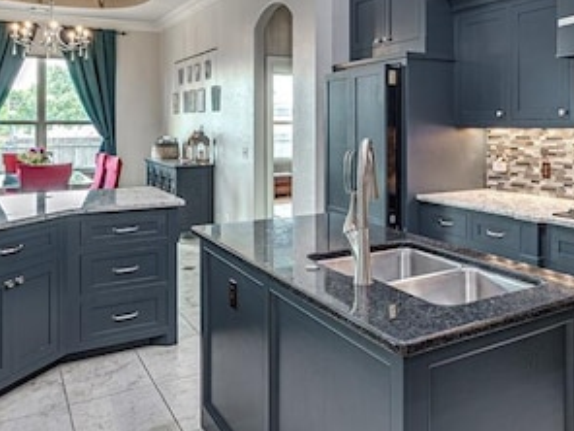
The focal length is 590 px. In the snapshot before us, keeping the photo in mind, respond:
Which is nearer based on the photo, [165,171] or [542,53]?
[542,53]

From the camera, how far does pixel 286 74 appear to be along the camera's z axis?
6495mm

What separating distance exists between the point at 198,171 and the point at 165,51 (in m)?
2.98

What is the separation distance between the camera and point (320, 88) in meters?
4.72

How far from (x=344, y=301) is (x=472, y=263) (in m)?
0.55

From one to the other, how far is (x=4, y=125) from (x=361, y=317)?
9005 millimetres

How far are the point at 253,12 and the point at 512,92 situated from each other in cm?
336

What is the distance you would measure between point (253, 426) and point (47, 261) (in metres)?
1.80

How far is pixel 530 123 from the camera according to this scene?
3298 mm

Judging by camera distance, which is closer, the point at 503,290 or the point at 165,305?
the point at 503,290

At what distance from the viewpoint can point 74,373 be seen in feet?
12.2

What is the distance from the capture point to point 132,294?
3.94 m

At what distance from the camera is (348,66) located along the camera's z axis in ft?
13.9

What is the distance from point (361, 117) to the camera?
396cm

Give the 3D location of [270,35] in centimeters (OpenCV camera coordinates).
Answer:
(-17, -199, 642)

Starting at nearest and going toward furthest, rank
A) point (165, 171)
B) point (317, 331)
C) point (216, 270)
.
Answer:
point (317, 331) < point (216, 270) < point (165, 171)

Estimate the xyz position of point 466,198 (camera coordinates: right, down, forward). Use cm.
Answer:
(113, -10, 357)

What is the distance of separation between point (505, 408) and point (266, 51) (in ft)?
17.6

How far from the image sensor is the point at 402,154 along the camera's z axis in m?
3.76

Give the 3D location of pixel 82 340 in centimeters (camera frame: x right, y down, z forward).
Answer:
(-114, 68, 385)

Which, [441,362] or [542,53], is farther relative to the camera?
[542,53]

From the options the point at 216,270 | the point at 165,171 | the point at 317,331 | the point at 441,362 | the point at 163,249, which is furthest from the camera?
the point at 165,171

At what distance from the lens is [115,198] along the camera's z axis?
4.07 m
